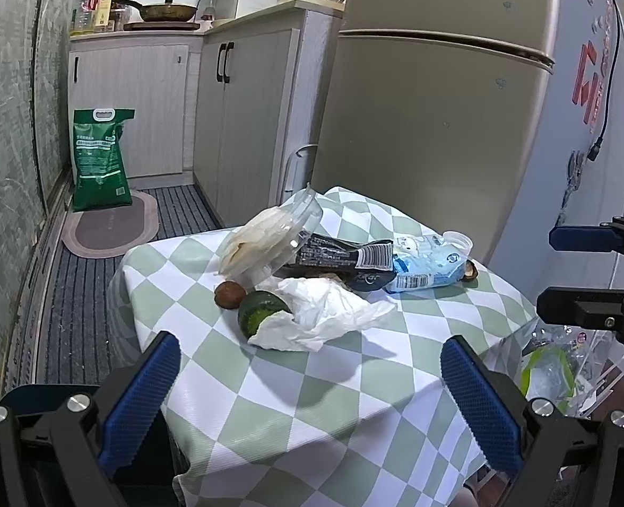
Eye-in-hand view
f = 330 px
The z-distance from the camera to the point at (208, 172) is 45.9 in.
Out of the point at (517, 37) and the point at (274, 102), closest to the camera is the point at (517, 37).
Of the point at (179, 134) and the point at (544, 226), the camera is closer to the point at (544, 226).
The point at (300, 290) appears at a camera distance of 7.2 in.
The camera is separated from the point at (126, 418) by 2.7 in.
The segment joining the point at (179, 134) and the point at (208, 172) has a length of 13.2 in.
